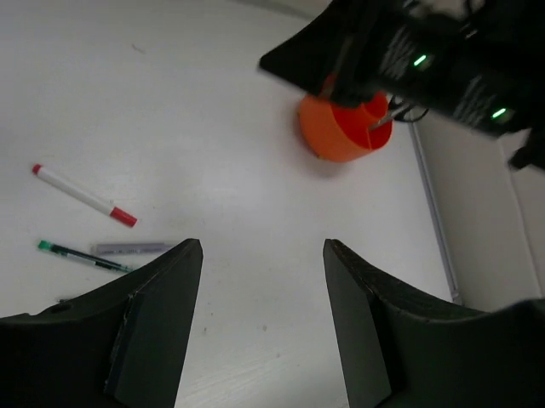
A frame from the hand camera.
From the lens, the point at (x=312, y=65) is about 10.3in away.
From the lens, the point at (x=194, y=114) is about 19.1in away.
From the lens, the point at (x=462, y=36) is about 8.1in away.
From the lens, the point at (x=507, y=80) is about 7.8in away.
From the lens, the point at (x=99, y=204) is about 15.5in away.
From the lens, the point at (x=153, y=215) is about 16.8in away.
